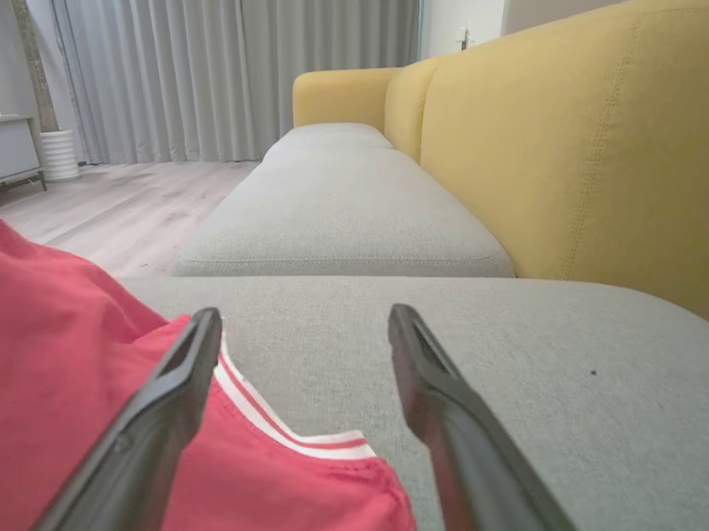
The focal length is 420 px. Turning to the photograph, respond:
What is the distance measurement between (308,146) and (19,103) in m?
2.628

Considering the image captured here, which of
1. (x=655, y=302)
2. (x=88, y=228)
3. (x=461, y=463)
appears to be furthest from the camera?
(x=88, y=228)

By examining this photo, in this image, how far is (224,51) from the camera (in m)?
3.387

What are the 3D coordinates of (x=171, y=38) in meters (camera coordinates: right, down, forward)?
(-1.500, -1.882, 3.315)

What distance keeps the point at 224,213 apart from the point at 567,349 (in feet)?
2.067

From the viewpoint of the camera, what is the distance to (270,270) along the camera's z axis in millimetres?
624

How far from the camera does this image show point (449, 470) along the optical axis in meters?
0.069

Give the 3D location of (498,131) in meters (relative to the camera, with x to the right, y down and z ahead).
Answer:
(0.269, -0.254, 0.840)

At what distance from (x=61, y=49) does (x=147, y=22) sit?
796 mm

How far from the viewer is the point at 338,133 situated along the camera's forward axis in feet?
7.021

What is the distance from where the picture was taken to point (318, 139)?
1869 millimetres

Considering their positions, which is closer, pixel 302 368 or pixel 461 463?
pixel 461 463

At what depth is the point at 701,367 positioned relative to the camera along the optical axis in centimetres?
33.8

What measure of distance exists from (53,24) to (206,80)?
51.82 inches

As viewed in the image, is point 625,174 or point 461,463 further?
point 625,174

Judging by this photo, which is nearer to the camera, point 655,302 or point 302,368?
point 302,368

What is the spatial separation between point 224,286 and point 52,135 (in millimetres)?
3274

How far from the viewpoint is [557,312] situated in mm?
410

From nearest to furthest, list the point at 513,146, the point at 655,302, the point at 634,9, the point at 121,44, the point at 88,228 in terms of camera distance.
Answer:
the point at 655,302 → the point at 634,9 → the point at 513,146 → the point at 88,228 → the point at 121,44

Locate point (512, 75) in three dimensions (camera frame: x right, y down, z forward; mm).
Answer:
(279, -339, 793)

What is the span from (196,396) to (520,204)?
0.719 m

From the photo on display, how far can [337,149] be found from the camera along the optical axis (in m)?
1.492

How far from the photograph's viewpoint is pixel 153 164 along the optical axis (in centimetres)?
359.6
